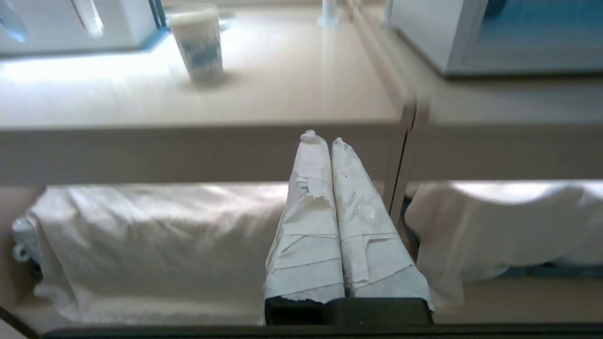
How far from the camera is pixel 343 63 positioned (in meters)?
0.522

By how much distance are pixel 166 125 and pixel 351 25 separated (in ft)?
1.826

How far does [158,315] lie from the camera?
0.694m

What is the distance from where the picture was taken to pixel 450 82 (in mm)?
453

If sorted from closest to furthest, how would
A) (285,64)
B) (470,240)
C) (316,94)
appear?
(316,94)
(285,64)
(470,240)

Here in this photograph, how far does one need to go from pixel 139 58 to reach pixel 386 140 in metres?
0.491

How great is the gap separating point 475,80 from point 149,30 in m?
0.638

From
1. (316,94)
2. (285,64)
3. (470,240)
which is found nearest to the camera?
(316,94)

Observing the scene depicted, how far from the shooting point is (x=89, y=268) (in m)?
0.713

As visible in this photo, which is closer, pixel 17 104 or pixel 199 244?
pixel 17 104

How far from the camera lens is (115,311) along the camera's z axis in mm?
701

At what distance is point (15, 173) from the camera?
0.427 metres

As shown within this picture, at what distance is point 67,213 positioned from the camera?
69.9 centimetres

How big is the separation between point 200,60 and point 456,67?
0.369 metres

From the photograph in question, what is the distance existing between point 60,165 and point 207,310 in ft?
1.455

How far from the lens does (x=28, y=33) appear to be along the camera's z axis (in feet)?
1.890

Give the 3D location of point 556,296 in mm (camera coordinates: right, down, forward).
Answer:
(587, 294, 706)

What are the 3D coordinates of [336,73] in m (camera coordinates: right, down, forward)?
(0.053, -0.153, 0.485)

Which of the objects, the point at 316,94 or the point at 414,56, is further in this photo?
the point at 414,56

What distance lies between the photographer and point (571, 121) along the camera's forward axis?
0.362 meters

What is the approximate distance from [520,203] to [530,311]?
0.275 metres

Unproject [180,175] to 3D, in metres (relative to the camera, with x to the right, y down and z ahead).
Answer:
(-0.171, 0.007, 0.427)

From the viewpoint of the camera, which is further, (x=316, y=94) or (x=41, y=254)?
(x=41, y=254)
